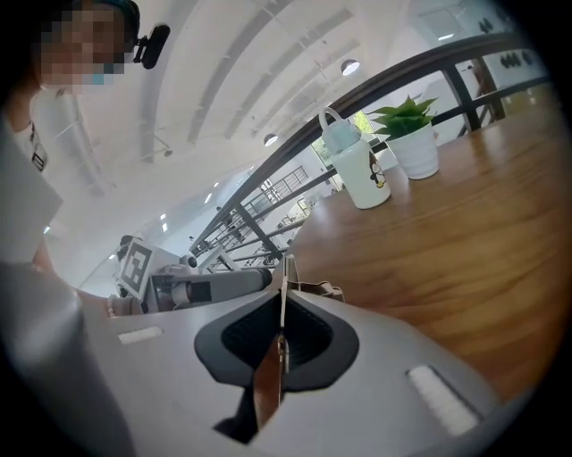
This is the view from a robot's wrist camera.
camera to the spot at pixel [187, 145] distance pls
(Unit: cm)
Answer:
325.5
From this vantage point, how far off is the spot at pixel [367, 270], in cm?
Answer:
15.1
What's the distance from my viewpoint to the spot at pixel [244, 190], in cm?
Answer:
87.3
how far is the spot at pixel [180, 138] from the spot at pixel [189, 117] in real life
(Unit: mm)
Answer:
688
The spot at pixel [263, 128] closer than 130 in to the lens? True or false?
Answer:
False
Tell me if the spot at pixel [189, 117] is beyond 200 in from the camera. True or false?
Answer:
False
